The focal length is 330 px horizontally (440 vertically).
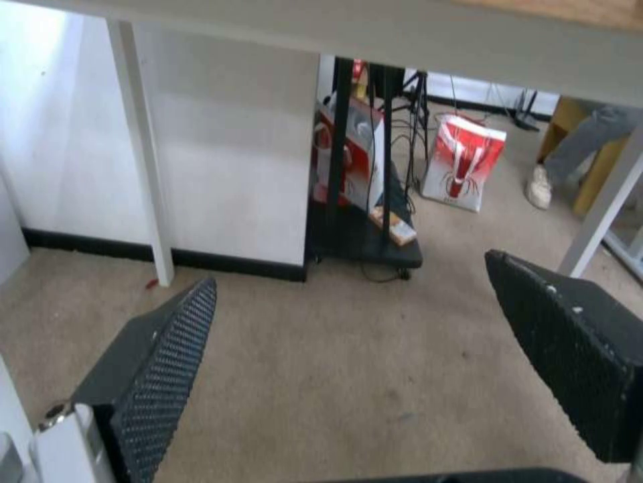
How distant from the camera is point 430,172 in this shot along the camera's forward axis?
1554mm

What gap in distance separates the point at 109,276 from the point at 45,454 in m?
1.13

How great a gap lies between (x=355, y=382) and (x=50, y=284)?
92.8 cm

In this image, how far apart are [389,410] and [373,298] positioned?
319 millimetres

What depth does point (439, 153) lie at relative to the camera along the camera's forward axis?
150.4 cm

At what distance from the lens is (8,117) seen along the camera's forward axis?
2.843 ft

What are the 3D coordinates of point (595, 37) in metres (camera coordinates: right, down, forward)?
(0.156, -0.092, 0.186)

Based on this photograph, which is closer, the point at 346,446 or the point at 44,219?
the point at 346,446

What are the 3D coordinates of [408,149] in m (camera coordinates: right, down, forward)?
(0.507, -0.448, 1.968)

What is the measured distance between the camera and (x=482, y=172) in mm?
1477

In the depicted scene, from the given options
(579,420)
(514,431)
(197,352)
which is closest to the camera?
(579,420)

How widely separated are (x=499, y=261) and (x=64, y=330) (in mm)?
1077

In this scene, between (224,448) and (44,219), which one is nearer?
(224,448)

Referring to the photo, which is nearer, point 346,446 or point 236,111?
point 346,446

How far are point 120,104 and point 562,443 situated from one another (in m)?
1.31

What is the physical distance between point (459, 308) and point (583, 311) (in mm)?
1113

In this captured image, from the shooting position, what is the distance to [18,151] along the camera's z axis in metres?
0.91

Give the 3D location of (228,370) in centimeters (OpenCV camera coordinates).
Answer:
(-24.8, 23.8, 83.8)

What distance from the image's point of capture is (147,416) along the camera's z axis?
79 mm

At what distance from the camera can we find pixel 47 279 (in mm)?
962

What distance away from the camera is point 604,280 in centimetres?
133.0

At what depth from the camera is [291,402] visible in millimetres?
799

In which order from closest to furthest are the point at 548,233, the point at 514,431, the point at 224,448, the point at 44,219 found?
the point at 224,448 < the point at 514,431 < the point at 44,219 < the point at 548,233
